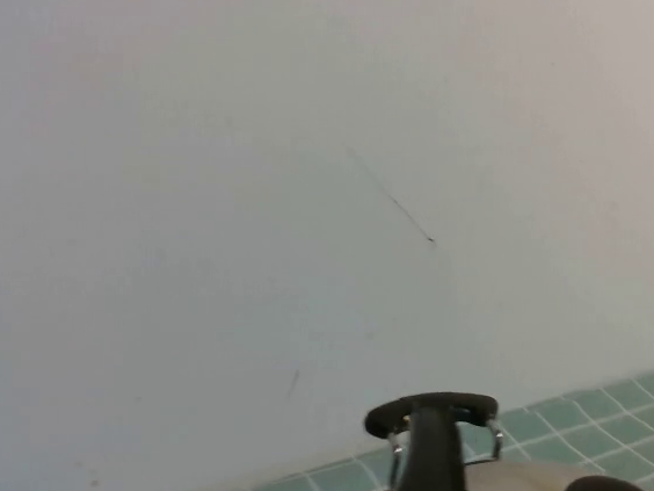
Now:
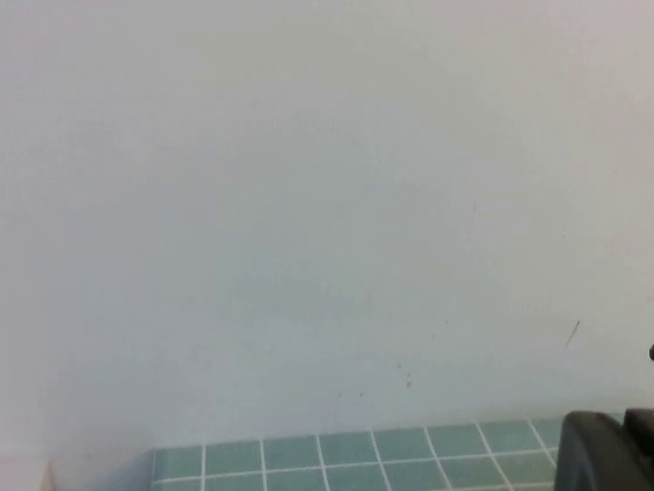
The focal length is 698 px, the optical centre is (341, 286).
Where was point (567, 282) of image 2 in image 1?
[278, 332]
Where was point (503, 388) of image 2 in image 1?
[218, 461]
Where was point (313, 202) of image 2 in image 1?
out of view
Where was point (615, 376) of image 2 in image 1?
[340, 425]
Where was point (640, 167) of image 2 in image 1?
[344, 199]
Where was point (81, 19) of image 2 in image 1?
out of view
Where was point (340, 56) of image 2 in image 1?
out of view
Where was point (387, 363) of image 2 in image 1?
[62, 461]
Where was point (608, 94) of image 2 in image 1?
[300, 119]
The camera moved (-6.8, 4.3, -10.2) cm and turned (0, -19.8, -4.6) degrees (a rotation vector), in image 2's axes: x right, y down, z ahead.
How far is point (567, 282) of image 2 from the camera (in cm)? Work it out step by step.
Match in image 1: (278, 332)
Lens distortion: small
With the camera's turn undone = (278, 332) rotated by (0, 19.8, 4.6) degrees = (519, 338)
Disparity in y = 338 − 282 = 56 px
Pixels from centre = 338 − 286 = 52 px
Depth = (focal length × move down − pixels from centre × move ahead) / disparity = (698 × 4.3 − 52 × (-10.2)) / 56 = (3001.4 − (-530.4)) / 56 = 3531.8 / 56 = 63.1 cm
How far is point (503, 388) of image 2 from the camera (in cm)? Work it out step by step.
Match in image 1: (218, 461)
Lens distortion: small
With the camera's turn undone = (218, 461) rotated by (0, 19.8, 4.6) degrees = (448, 460)
Disparity in y = 460 − 388 = 72 px
Pixels from centre = 460 − 286 = 174 px
Depth = (focal length × move down − pixels from centre × move ahead) / disparity = (698 × 4.3 − 174 × (-10.2)) / 72 = (3001.4 − (-1774.8)) / 72 = 4776.2 / 72 = 66.3 cm
